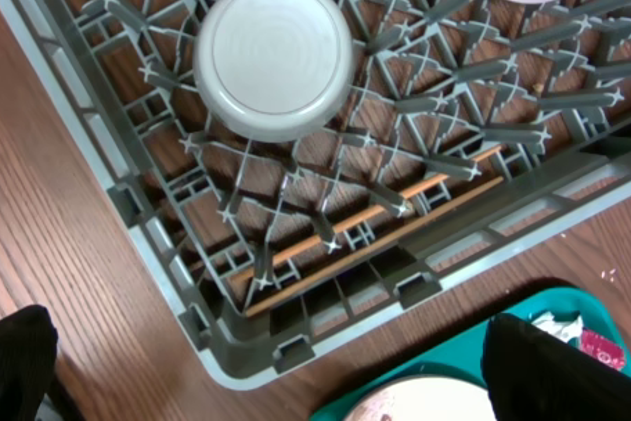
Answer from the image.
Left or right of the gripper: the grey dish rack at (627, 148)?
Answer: right
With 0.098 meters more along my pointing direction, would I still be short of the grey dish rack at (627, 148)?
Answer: yep
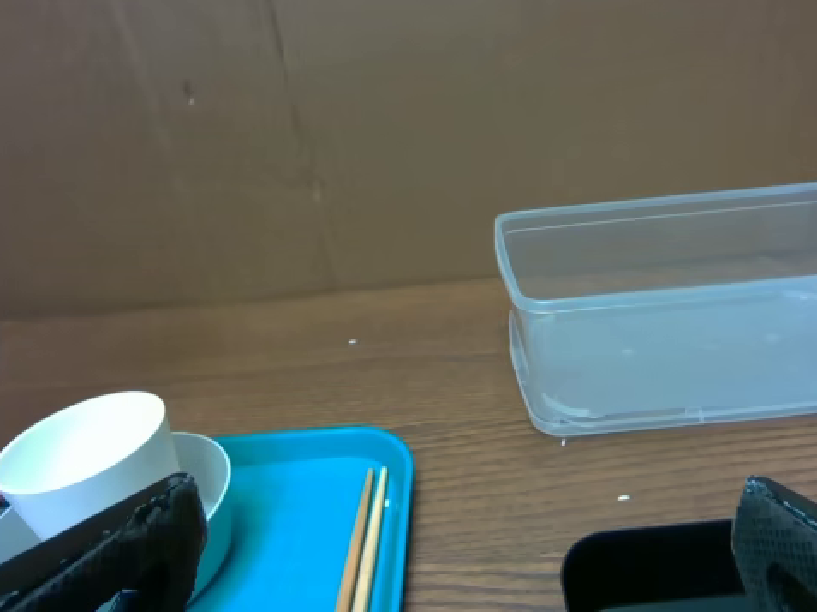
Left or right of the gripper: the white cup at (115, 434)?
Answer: left
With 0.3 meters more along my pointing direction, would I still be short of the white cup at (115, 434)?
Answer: nope
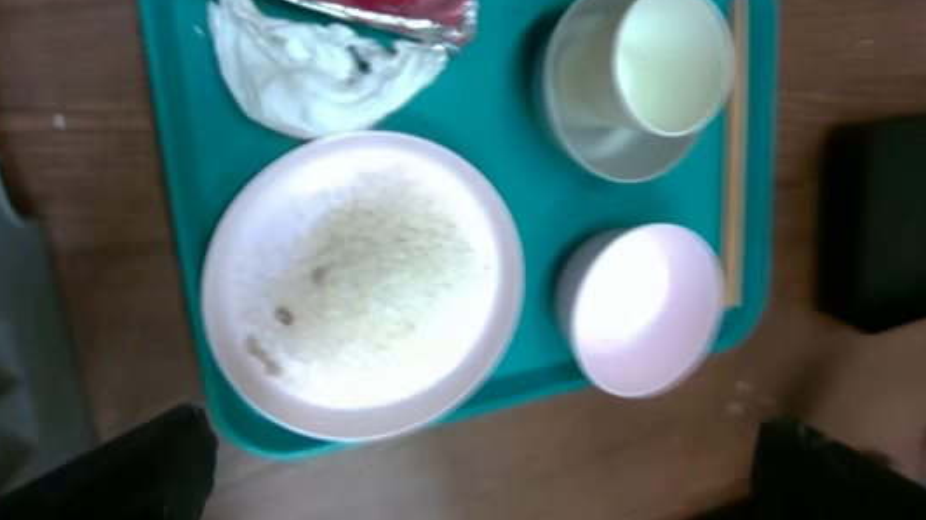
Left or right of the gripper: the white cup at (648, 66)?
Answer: right
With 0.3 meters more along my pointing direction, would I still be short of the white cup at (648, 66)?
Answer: nope
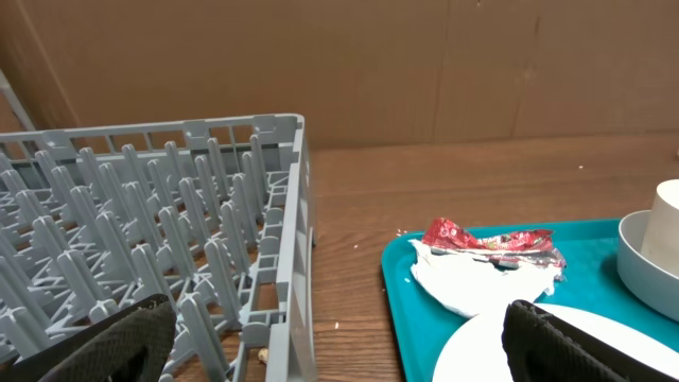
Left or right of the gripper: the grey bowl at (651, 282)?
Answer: right
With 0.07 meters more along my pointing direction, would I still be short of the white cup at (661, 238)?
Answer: yep
